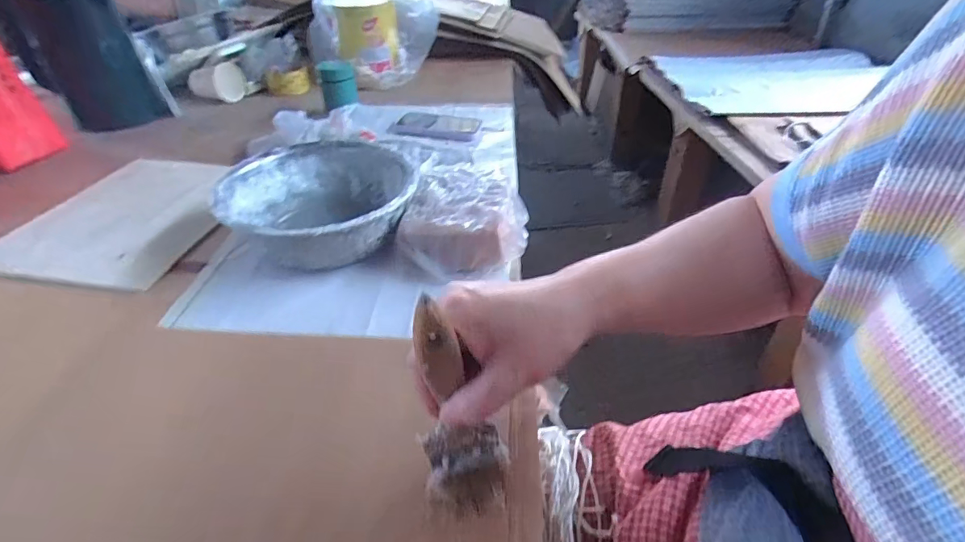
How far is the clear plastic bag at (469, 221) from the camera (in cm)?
53.5
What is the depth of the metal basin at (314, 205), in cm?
54.4
